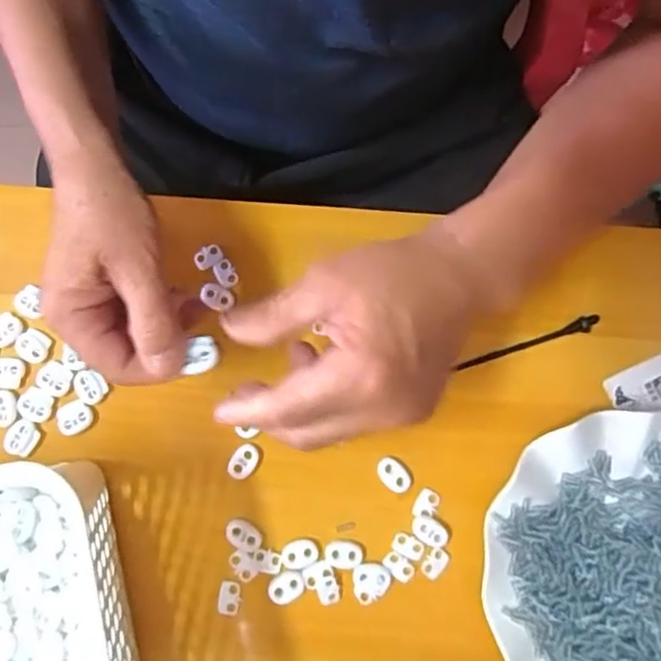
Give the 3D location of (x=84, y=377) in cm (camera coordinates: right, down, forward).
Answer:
(-16.0, 3.0, 37.3)

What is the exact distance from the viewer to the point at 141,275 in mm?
283

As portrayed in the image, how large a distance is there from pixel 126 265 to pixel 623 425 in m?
0.311

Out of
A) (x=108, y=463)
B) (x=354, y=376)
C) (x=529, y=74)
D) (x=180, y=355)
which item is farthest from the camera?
(x=529, y=74)

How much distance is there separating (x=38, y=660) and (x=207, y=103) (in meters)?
0.347

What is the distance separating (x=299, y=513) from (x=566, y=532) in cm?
15.8

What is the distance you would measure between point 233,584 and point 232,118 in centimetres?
30.0

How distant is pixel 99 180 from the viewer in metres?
0.281

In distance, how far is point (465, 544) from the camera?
40.8 cm

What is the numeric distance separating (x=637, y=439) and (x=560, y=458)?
1.86 inches

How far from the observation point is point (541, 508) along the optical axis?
1.331 feet

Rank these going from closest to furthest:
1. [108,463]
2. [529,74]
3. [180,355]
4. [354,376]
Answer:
1. [354,376]
2. [180,355]
3. [108,463]
4. [529,74]

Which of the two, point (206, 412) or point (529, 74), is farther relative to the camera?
point (529, 74)

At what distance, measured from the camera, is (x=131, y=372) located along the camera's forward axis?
301 millimetres

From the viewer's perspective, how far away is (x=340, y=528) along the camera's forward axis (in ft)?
1.315

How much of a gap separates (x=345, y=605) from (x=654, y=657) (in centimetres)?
17.7

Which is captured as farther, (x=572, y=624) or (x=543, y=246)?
(x=572, y=624)

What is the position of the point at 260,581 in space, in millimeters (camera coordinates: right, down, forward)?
(-47, 149, 392)

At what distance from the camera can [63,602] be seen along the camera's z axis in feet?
1.133

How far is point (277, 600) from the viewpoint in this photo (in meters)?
0.391

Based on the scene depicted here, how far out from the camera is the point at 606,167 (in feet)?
1.074

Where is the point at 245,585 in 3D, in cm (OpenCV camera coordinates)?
(-5.6, 15.1, 39.1)

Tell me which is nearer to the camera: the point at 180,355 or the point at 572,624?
the point at 180,355
